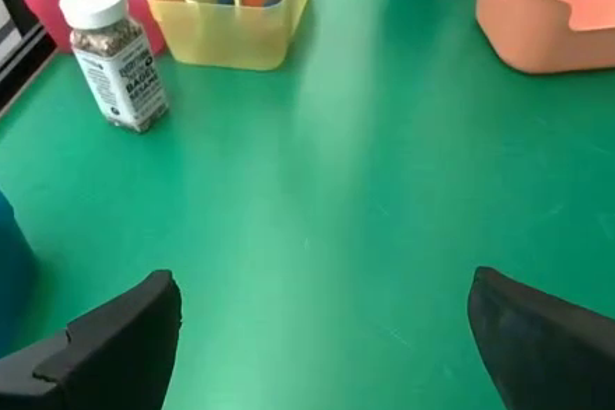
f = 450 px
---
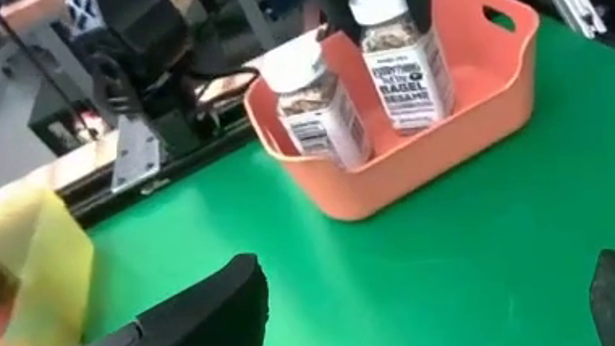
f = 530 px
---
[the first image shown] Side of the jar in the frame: left.
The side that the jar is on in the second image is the right.
